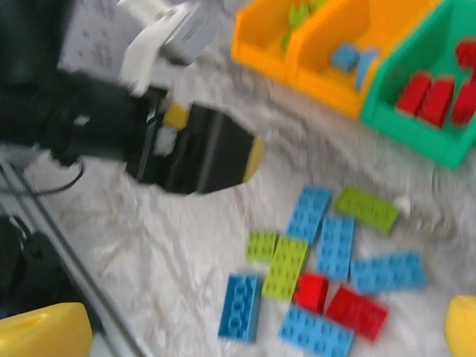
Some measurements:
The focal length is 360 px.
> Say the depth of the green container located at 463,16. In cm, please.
42.1 cm.
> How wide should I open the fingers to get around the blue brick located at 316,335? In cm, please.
3.1 cm.
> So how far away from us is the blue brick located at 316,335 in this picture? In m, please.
0.327 m.
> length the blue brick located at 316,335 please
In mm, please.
63 mm.
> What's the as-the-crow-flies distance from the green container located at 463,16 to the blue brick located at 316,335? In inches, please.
15.5 in.
